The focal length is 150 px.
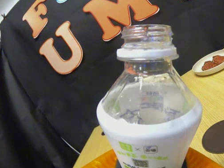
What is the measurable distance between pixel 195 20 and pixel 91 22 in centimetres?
55.2

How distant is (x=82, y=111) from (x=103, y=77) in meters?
0.281

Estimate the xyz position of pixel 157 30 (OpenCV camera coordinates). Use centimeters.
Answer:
(2.2, -3.2, 6.8)

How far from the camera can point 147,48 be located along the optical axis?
69mm

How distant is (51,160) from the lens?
0.769 metres

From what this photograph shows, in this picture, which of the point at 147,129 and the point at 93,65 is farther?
the point at 93,65

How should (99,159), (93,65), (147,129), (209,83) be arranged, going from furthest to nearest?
(93,65), (209,83), (99,159), (147,129)

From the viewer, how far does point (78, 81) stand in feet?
2.714

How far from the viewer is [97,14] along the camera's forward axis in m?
0.705

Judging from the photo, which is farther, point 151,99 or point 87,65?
point 87,65

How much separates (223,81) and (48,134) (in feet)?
3.251

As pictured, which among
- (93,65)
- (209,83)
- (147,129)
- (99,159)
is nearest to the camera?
(147,129)

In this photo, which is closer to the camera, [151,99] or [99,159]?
[151,99]

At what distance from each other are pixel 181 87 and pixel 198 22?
75.9 cm

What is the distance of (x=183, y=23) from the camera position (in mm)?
620

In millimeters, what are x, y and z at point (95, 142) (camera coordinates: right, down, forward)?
(-88, 289, 592)

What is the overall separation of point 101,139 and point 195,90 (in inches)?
17.21

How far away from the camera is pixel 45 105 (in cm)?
91.3

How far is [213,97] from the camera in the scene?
32.9cm

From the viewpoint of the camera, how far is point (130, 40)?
0.246ft

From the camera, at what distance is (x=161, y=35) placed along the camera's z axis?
68 mm

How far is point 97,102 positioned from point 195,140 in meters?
0.635

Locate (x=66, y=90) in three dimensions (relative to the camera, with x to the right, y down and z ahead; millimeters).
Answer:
(-279, 41, 860)
